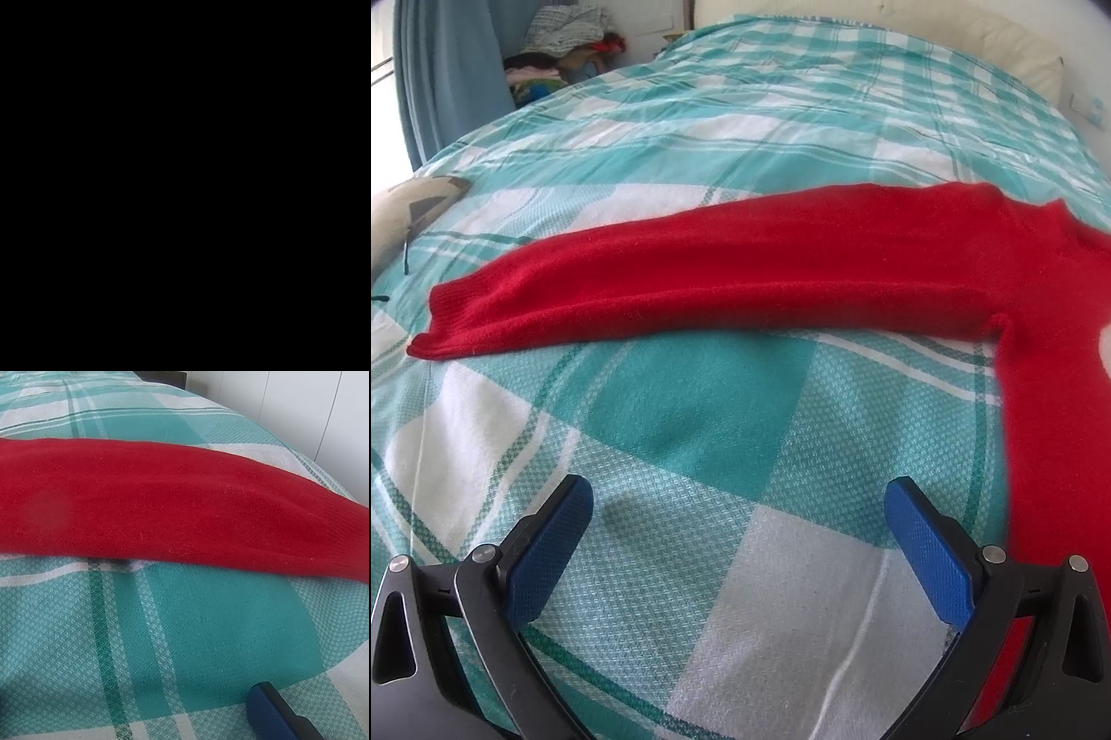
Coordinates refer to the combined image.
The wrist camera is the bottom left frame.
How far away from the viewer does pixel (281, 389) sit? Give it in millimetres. about 1058 millimeters
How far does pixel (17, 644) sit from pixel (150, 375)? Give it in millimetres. about 1508 millimeters
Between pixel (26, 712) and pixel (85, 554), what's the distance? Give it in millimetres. about 77 millimeters
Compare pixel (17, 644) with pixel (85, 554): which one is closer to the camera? pixel (17, 644)
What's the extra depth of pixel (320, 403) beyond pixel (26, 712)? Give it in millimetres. about 813 millimeters
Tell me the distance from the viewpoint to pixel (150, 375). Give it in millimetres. about 1271 millimeters
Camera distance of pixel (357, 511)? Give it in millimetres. about 187 millimeters
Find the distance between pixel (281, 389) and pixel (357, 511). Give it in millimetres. about 1143 millimeters
